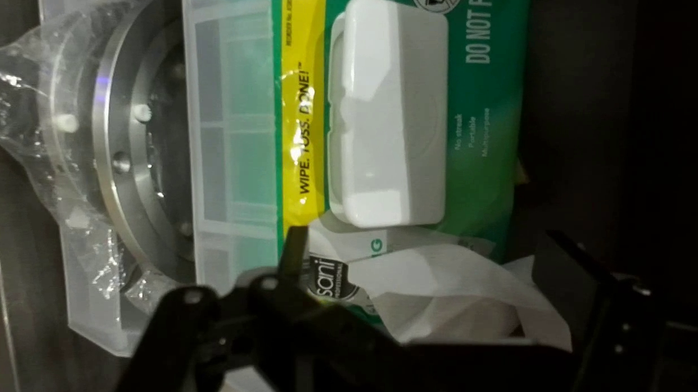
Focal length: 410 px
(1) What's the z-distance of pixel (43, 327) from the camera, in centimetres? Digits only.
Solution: 27.6
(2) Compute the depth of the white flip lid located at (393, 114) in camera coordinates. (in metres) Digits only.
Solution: 0.200
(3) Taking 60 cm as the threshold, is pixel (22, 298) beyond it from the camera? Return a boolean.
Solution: false
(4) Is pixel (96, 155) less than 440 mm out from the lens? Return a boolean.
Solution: true
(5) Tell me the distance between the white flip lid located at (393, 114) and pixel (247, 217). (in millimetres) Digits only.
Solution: 86
